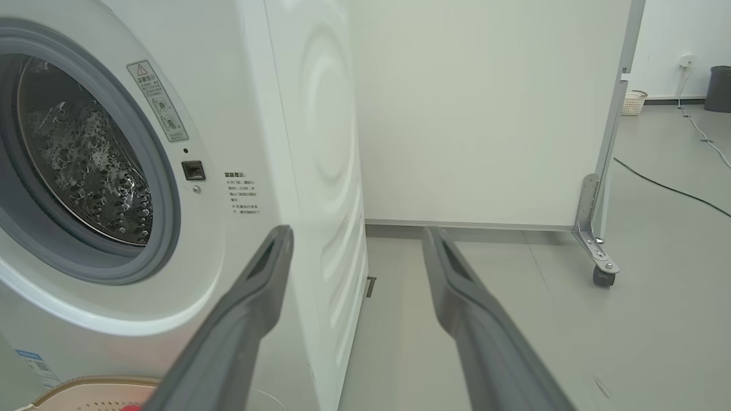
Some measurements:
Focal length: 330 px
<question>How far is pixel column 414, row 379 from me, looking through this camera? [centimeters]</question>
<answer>I'd estimate 62.8cm.</answer>
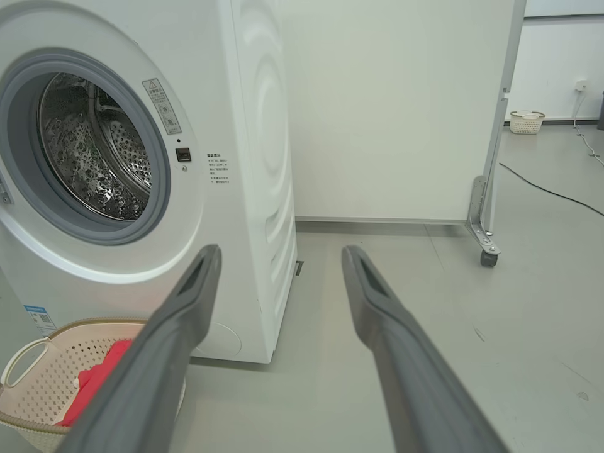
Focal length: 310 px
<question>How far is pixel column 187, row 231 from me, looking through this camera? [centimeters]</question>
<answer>I'd estimate 53.0cm.</answer>
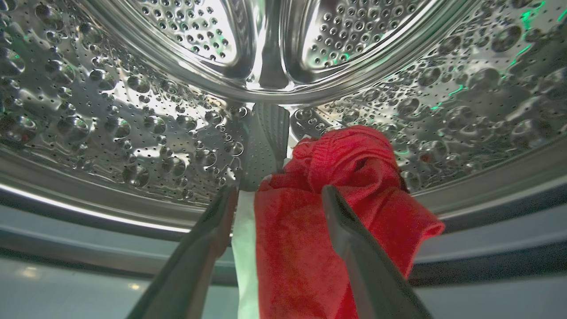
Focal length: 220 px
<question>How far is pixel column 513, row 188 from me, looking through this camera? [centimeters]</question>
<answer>I'd estimate 18.6cm.</answer>
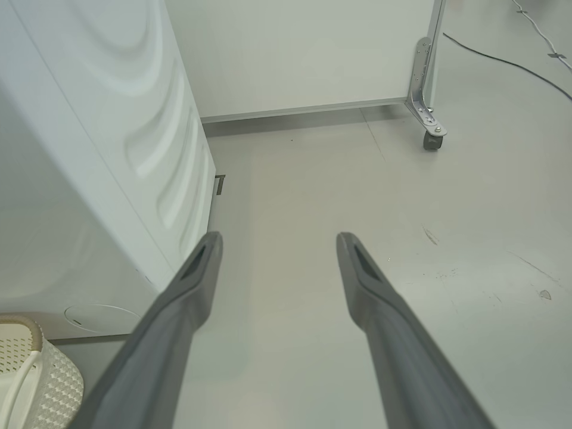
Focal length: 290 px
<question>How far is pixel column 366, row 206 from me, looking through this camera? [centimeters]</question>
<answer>I'd estimate 70.0cm.</answer>
